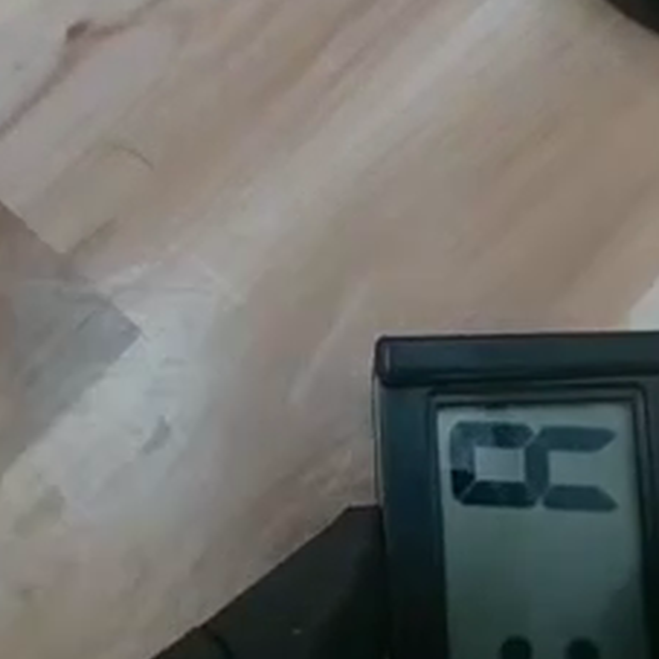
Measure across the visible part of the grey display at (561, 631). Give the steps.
Actual span ≈ 2.1 cm
Edge pixels: (449, 637), (646, 628)
Span in the image = √((646 − 449)² + (637 − 628)²) = 197 px
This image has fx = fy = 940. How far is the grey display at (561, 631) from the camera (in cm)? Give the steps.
Depth = focal length × actual span / span in the image = 940 × 2.1 / 197 = 10.0 cm
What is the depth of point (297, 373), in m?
0.118
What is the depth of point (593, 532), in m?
0.100
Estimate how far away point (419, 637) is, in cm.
9.7
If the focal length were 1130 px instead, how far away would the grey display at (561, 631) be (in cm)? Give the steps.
Depth = focal length × actual span / span in the image = 1130 × 2.1 / 197 = 12.0 cm
